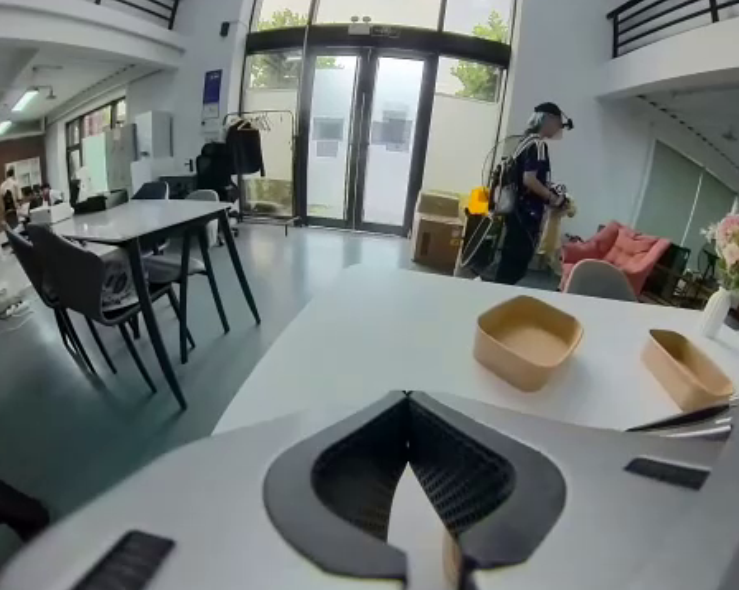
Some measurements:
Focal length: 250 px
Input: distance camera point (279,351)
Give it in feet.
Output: About 1.0 feet.
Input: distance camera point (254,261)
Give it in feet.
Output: About 7.8 feet.
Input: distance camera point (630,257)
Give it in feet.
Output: About 4.3 feet.
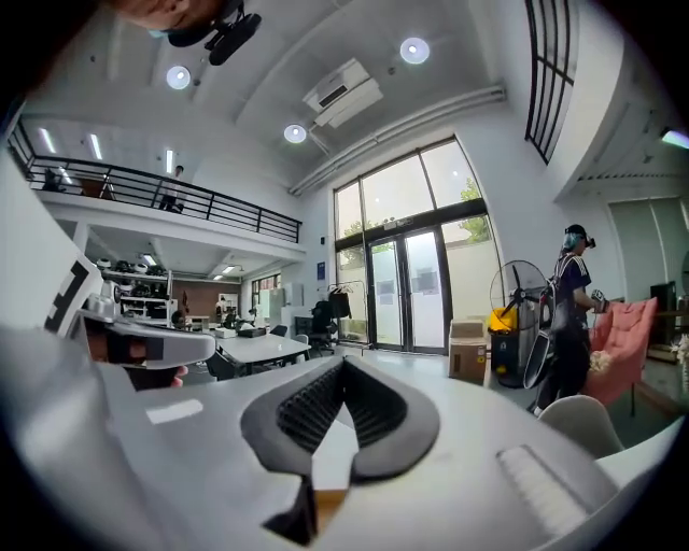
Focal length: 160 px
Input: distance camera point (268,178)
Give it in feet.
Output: About 13.7 feet.
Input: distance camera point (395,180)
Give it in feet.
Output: About 11.4 feet.
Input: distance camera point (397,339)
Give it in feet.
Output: About 10.3 feet.
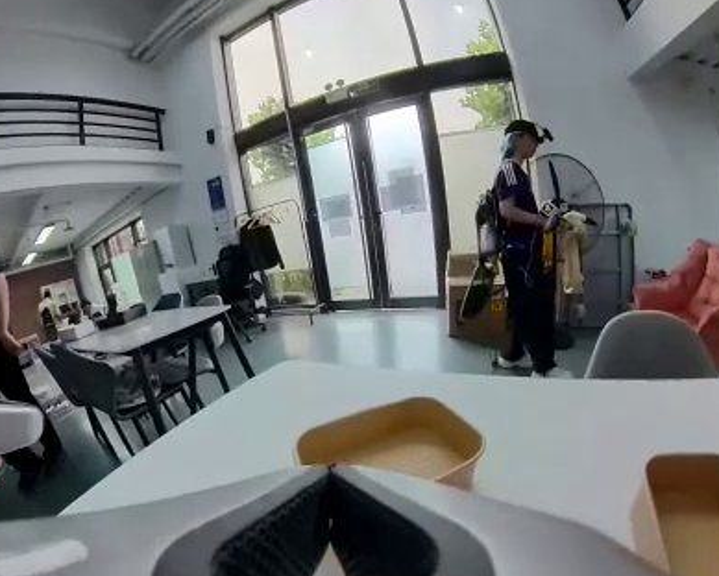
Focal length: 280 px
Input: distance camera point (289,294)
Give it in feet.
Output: About 13.2 feet.
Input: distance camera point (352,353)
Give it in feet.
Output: About 8.0 feet.
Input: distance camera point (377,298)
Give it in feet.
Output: About 11.6 feet.
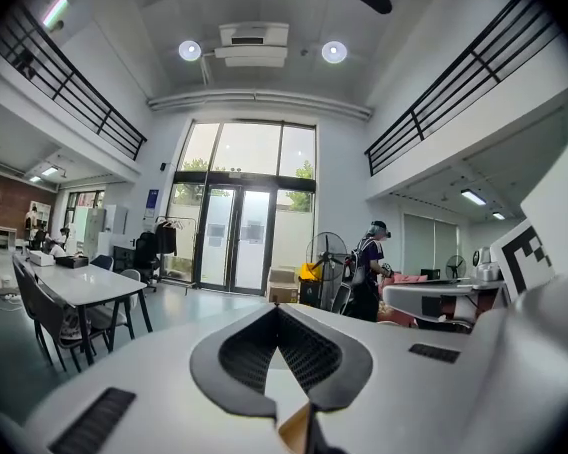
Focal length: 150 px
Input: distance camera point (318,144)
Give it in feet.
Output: About 11.2 feet.
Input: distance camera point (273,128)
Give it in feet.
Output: About 12.1 feet.
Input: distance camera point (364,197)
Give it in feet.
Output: About 10.8 feet.
